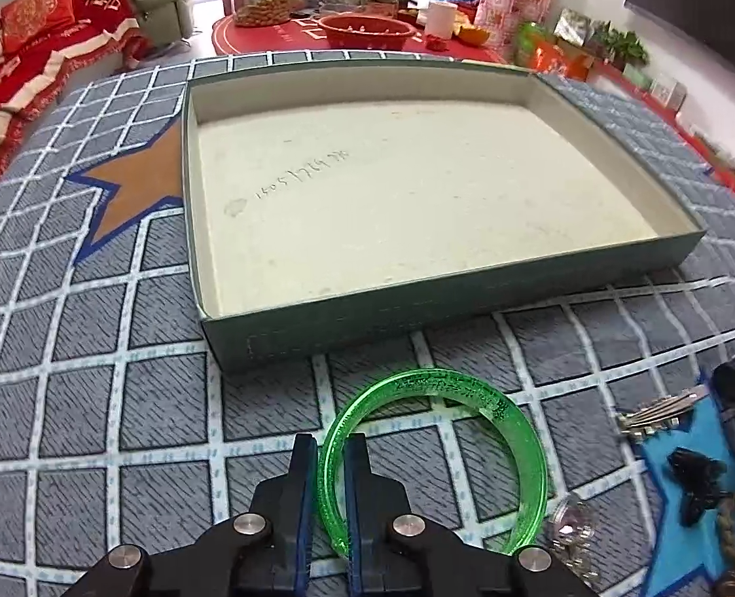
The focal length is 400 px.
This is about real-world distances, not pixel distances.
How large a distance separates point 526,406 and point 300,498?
3.93 inches

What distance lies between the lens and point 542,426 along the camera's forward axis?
14.2 centimetres

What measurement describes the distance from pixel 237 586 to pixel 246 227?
16.2cm

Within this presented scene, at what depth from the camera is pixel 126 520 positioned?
0.103 metres

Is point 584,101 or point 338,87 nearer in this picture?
point 338,87

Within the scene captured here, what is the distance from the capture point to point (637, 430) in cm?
14.1

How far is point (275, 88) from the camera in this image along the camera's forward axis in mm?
257

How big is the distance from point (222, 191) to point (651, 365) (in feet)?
0.797

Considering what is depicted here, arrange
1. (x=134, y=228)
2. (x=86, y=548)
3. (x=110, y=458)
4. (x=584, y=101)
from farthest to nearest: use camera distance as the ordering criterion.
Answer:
(x=584, y=101), (x=134, y=228), (x=110, y=458), (x=86, y=548)

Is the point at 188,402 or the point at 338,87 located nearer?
the point at 188,402

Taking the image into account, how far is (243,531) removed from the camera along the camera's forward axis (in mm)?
69

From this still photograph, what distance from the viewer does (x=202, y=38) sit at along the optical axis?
6.986ft

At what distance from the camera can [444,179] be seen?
228 millimetres

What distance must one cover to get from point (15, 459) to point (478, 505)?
0.181 m

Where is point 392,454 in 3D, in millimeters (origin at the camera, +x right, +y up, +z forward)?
(9, -53, 130)

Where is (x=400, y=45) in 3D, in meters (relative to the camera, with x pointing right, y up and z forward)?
(0.070, 0.471, 0.643)

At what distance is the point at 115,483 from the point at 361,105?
284 millimetres

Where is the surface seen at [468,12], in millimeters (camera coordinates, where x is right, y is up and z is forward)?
(697, 1891, 2118)

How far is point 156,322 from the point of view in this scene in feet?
0.503

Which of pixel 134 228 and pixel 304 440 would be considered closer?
pixel 304 440

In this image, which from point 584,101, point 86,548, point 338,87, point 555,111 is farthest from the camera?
point 584,101

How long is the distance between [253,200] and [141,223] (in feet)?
0.207

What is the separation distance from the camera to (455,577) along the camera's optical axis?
5.9 cm
